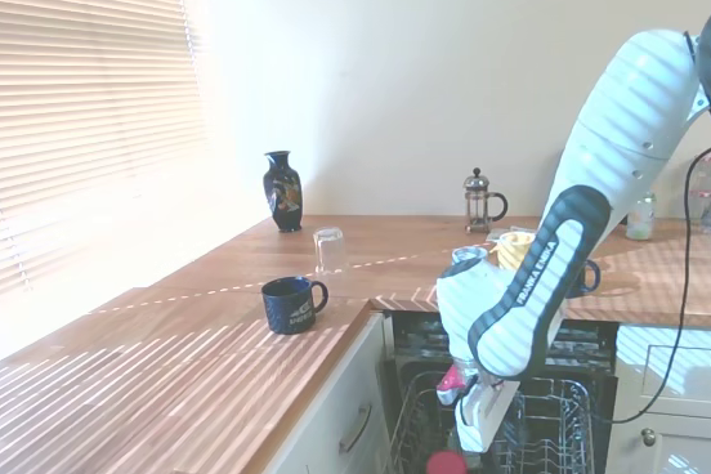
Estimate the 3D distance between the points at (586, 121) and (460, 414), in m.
0.411
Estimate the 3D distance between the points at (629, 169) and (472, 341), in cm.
26.7
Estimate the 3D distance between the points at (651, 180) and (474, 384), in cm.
36.1
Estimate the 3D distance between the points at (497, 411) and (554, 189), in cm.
36.5
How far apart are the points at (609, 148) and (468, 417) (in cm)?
39.9
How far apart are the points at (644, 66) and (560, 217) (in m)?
0.164
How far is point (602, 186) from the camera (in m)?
0.549
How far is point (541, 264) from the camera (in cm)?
57.5
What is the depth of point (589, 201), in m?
0.544
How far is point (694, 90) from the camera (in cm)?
50.6
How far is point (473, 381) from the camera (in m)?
0.749
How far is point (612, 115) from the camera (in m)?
0.527
